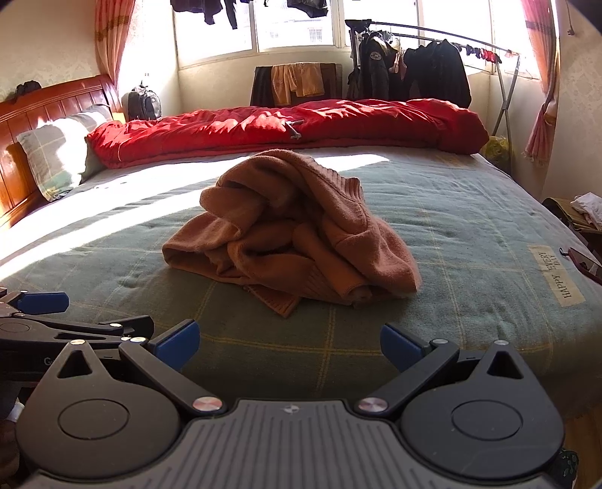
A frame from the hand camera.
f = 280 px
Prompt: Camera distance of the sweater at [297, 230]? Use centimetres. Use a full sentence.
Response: The distance between the lens and the sweater at [297, 230] is 34 cm.

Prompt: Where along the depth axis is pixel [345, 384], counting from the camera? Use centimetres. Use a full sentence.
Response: From where the picture was taken, pixel [345, 384] is about 25 cm away.

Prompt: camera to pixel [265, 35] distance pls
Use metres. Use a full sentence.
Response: Pixel [265, 35] is at a depth of 2.00 m.

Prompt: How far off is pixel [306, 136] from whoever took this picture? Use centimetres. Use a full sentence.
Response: The range from the camera to pixel [306, 136] is 94 cm.

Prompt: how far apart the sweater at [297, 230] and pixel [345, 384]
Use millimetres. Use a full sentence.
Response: Pixel [345, 384] lies at a distance from the sweater at [297, 230] of about 186 mm.

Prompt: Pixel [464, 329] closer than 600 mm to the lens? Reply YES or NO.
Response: YES

